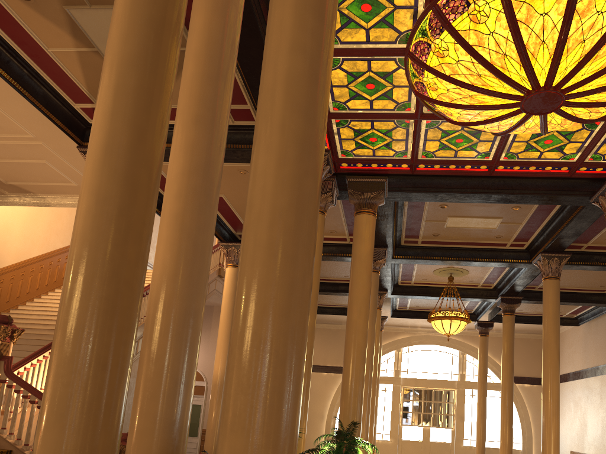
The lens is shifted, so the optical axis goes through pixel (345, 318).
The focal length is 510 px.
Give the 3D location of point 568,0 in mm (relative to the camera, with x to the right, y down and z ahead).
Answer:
(1917, -2771, 4475)

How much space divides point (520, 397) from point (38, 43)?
21471 mm

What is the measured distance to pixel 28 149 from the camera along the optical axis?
8884 millimetres

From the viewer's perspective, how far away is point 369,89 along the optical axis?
253 inches

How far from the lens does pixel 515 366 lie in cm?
2349

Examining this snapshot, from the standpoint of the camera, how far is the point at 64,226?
14.8m

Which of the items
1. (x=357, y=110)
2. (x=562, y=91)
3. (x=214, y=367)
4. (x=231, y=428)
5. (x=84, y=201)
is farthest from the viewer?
(x=214, y=367)

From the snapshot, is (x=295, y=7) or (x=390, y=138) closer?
(x=295, y=7)

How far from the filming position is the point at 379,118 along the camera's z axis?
22.8ft

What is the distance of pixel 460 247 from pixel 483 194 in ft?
11.8

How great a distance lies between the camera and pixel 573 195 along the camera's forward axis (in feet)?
27.5

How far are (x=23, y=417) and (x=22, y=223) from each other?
785 cm

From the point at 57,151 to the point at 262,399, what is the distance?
8799 mm

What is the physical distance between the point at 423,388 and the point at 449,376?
1.29 meters

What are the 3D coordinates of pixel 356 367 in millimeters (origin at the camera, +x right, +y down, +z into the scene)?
(207, 745, 7747)

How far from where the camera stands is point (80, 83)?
6.71 m

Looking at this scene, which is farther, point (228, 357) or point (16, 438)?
point (16, 438)

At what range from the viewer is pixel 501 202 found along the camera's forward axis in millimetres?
8789

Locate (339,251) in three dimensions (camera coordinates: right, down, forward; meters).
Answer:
(-0.12, -1.62, 12.43)

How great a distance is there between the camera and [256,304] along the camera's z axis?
2212 mm

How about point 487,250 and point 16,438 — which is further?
point 487,250

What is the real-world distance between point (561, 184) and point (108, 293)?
25.8 feet

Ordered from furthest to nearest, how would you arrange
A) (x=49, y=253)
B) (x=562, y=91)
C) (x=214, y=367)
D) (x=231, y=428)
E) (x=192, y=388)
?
(x=49, y=253)
(x=214, y=367)
(x=562, y=91)
(x=192, y=388)
(x=231, y=428)
